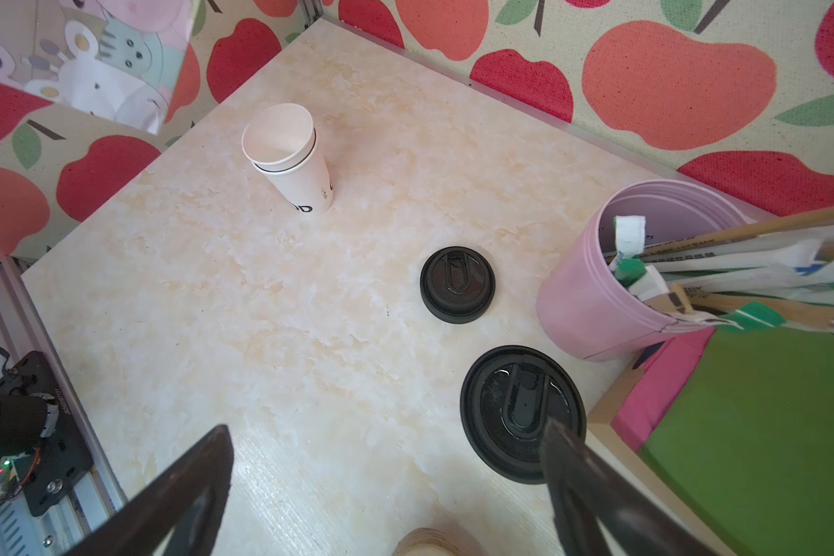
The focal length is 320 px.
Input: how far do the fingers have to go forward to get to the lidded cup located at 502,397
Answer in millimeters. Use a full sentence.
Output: The approach-axis offset between the TCP and the lidded cup located at 502,397 is 108 millimeters.
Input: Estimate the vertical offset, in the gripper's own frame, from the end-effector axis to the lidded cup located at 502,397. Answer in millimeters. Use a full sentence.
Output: The up/down move of the end effector in its own frame that lines it up with the lidded cup located at 502,397 is 102 millimeters down.
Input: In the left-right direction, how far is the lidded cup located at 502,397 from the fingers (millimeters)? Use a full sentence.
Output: The sideways correction needed to align the end effector with the lidded cup located at 502,397 is 87 millimeters to the right.
